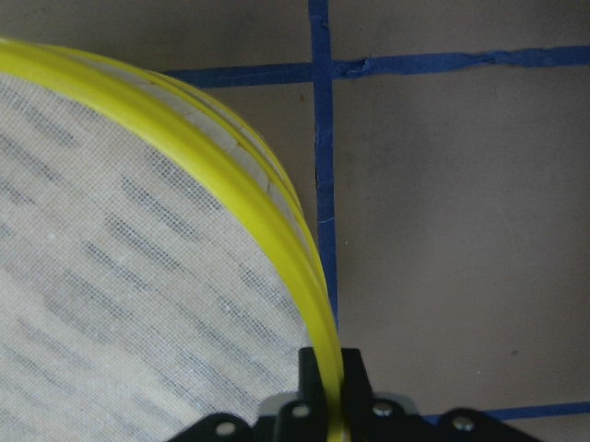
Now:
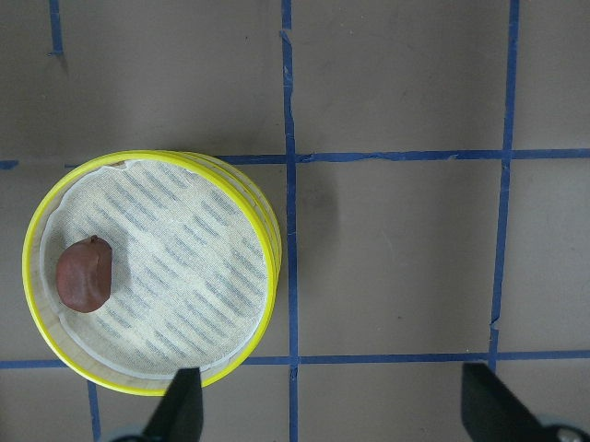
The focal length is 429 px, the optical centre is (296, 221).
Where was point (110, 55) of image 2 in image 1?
out of view
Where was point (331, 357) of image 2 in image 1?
hidden
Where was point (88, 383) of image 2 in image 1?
out of view
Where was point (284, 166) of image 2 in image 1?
[309, 86]
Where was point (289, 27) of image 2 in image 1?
out of view
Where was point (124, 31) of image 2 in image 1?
out of view
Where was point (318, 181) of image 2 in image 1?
[378, 117]
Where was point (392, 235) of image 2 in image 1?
[515, 214]
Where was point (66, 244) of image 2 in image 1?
out of view
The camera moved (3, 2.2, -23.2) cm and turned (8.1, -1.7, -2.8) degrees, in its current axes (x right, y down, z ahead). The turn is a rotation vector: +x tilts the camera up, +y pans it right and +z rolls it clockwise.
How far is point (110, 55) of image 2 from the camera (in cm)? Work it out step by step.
Same point in image 1: out of view, so can't triangulate
Estimated depth: about 44.9 cm
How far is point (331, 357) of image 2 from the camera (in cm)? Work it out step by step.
Same point in image 1: hidden, so can't triangulate
Estimated depth: about 50.7 cm
